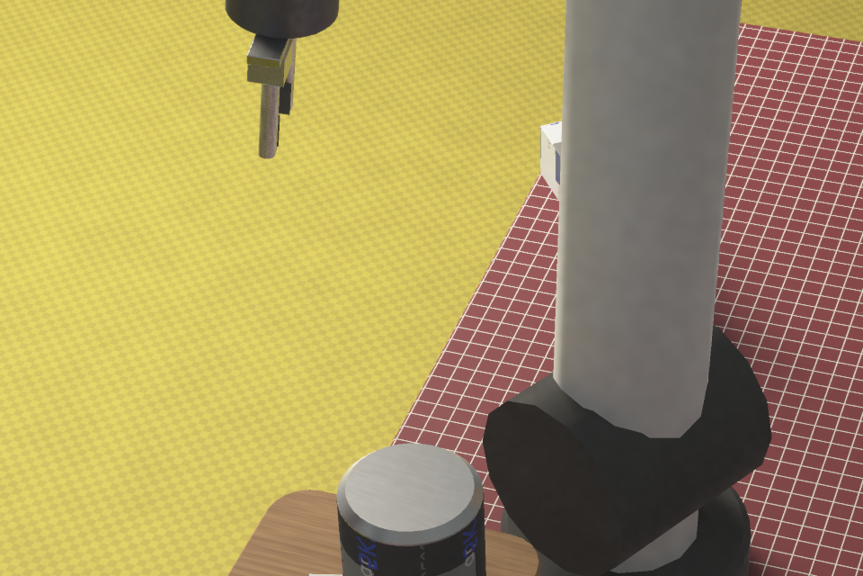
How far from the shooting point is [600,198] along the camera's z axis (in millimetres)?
1158

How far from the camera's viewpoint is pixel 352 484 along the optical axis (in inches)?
43.24

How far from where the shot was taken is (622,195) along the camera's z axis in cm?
115.0

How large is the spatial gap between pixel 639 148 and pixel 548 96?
230.0 centimetres

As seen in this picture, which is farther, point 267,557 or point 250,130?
point 250,130

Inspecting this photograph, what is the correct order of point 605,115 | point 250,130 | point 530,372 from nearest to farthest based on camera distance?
point 605,115, point 530,372, point 250,130

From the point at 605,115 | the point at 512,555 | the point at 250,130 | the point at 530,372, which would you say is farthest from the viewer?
the point at 250,130

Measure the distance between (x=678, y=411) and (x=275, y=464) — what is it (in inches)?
64.16

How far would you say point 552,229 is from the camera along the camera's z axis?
63.33 inches

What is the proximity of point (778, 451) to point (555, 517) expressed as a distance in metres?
0.20

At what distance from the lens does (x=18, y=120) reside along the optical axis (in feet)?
11.22

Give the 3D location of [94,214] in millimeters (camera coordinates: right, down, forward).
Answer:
(-445, -97, 3238)

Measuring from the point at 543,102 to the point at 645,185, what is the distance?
7.470ft

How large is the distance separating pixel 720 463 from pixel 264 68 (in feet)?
1.10

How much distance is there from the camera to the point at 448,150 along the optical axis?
332.6cm

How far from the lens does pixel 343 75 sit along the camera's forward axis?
348.2cm

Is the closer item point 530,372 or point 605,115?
point 605,115

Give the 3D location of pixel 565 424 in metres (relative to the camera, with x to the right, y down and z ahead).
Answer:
(0.068, 0.069, 1.237)

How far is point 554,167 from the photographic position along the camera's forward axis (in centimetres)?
162.6

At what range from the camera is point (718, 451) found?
1274 mm

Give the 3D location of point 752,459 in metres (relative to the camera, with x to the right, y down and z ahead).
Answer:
(0.171, 0.091, 1.301)

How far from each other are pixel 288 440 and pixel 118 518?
0.23 m

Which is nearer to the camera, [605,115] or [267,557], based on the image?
[605,115]
